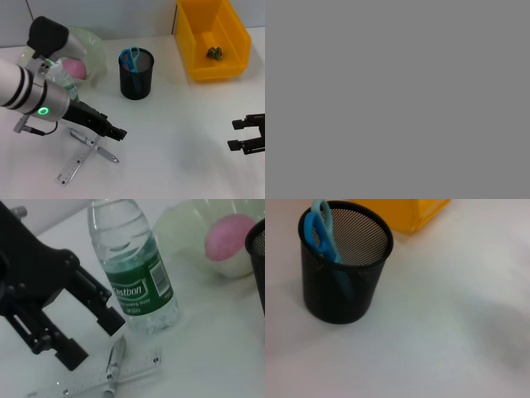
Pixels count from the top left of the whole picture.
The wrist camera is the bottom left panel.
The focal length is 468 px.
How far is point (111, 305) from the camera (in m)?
0.583
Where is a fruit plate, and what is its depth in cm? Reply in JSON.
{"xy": [193, 210], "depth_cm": 61.6}
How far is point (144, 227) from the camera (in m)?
0.446
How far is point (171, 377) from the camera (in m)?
0.434
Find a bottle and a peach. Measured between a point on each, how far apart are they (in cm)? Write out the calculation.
Bottle: at (132, 269), depth ≈ 45.0 cm
Peach: at (229, 236), depth ≈ 49.7 cm
Difference across the image ≈ 10.9 cm
Depth difference = 49.7 - 45.0 = 4.7 cm
Total distance = √(difference across the image² + depth difference²) = √(10.9² + 4.7²) = 11.9 cm
